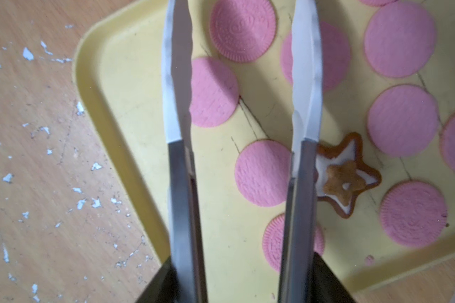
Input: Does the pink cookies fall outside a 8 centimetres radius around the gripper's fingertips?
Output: yep
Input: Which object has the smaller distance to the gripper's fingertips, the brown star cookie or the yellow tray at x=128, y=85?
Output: the brown star cookie
